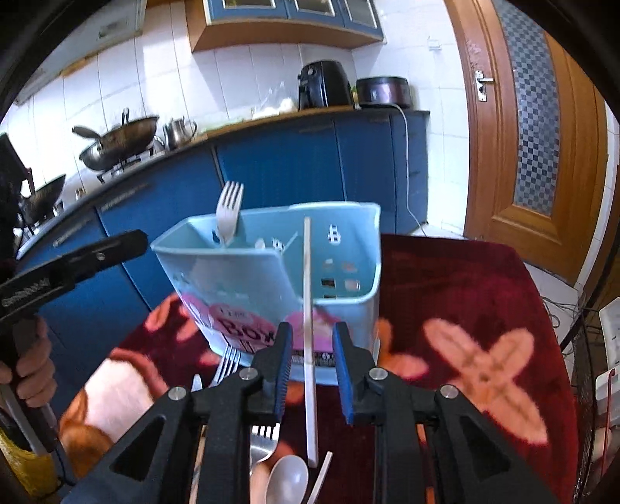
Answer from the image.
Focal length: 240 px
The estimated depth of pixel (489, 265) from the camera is 279mm.
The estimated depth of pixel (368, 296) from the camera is 137mm.
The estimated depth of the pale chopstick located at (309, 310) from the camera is 140mm.
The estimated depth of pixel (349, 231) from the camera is 174mm.
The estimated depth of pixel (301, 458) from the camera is 138mm.
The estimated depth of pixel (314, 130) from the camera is 744mm.
